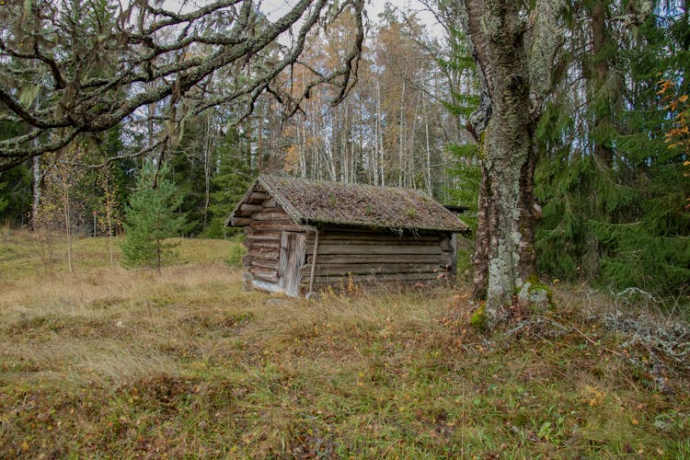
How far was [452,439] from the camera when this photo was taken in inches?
122

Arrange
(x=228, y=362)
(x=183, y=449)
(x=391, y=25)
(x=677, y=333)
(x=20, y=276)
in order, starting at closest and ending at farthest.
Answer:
1. (x=183, y=449)
2. (x=677, y=333)
3. (x=228, y=362)
4. (x=20, y=276)
5. (x=391, y=25)

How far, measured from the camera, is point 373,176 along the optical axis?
2284cm

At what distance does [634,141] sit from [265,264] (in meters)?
9.51

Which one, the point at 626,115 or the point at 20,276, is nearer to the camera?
the point at 626,115

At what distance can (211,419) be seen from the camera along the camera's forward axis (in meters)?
3.66

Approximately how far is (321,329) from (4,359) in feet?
14.3

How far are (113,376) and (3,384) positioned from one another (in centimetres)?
140

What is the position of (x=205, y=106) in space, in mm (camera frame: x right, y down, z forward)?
(-1509, -1339, 4195)

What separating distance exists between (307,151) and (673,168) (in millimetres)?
18206

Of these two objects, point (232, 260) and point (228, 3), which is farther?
point (232, 260)

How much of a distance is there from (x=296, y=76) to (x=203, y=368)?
16329 mm

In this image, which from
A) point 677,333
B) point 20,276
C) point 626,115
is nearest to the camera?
point 677,333

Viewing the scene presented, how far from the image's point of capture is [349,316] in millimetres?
6383

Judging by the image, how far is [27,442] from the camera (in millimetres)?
3393

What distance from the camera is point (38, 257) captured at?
19812 mm

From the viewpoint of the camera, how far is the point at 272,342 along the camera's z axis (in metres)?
5.75

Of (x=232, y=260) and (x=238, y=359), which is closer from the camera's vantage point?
(x=238, y=359)

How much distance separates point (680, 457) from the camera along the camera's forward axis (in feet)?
8.50

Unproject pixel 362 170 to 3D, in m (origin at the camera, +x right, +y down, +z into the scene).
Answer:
(1.09, -3.80, 24.84)

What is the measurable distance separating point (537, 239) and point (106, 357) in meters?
9.02

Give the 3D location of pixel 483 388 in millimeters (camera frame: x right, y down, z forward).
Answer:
(1352, 1549, 3783)

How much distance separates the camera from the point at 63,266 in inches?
724
